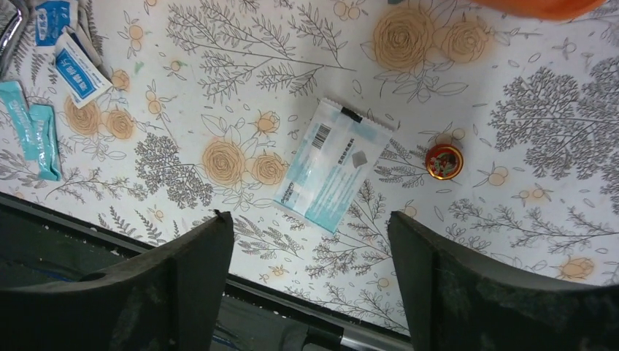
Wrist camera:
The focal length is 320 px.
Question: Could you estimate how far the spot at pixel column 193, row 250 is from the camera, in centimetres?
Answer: 9.9cm

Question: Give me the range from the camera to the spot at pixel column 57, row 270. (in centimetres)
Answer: 35.9cm

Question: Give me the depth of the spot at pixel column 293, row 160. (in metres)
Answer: 0.257m

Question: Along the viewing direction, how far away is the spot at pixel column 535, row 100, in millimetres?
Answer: 210mm

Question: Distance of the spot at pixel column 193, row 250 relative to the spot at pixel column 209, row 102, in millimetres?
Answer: 191mm

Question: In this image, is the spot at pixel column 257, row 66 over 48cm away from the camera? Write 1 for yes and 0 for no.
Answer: 0

